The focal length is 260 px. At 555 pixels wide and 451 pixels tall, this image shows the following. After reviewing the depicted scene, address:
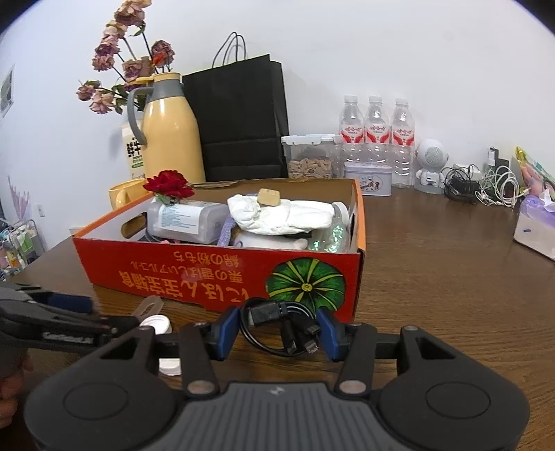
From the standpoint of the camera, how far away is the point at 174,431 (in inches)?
1.53

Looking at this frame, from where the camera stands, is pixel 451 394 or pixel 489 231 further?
pixel 489 231

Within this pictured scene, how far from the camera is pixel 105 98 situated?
18.34 inches

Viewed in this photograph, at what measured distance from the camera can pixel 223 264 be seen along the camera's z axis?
191 mm

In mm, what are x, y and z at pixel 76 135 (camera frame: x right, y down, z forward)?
(-892, -506, 794)

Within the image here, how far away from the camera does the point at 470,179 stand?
480 mm

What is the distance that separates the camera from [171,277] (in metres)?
0.216

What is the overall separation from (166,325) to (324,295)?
13.3 centimetres

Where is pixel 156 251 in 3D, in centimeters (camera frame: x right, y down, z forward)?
(-10.4, 0.1, 20.4)

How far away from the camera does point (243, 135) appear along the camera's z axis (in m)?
0.551

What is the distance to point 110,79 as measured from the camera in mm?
644

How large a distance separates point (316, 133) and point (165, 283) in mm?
548

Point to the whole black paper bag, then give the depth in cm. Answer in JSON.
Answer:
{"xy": [239, 118], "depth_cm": 53.4}

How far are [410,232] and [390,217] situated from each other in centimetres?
6.8

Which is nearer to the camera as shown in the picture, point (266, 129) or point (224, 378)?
point (224, 378)

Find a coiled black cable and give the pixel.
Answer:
(278, 323)

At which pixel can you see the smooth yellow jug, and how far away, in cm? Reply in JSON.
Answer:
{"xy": [170, 135], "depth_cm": 45.9}

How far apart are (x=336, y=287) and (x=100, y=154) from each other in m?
1.069

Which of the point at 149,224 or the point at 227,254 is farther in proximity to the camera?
the point at 149,224

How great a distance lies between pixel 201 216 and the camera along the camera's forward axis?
10.33 inches
